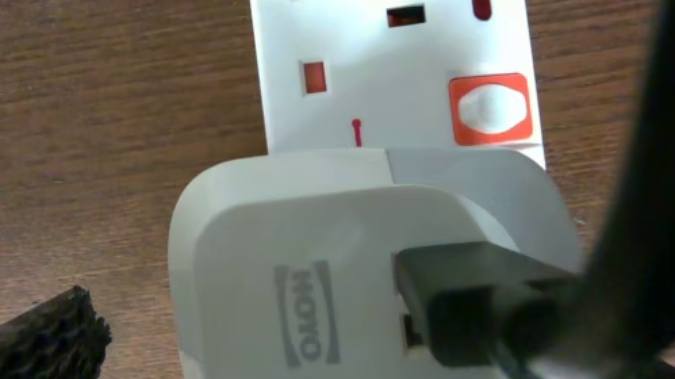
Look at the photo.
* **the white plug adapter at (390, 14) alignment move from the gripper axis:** Right by 2.0 cm, then up by 5.7 cm.
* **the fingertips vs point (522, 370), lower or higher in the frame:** Higher.
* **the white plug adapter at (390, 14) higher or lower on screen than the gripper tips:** Higher.
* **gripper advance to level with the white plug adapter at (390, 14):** 4.1 cm.
